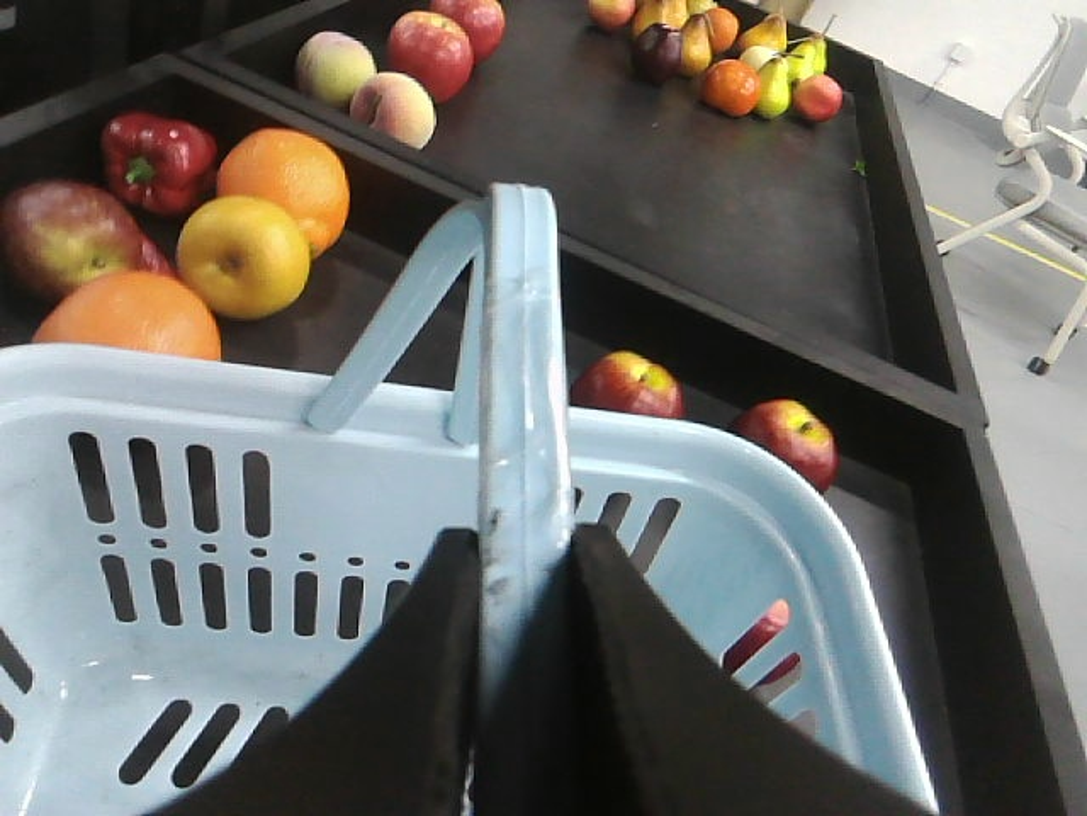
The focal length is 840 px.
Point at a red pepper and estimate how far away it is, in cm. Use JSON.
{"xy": [160, 160], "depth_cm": 59.3}
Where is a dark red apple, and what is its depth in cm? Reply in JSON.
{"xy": [428, 43], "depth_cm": 90.8}
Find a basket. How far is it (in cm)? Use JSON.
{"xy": [216, 526], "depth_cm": 28.1}
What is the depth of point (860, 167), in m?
1.326
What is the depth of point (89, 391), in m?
0.248
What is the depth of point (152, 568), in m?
0.291
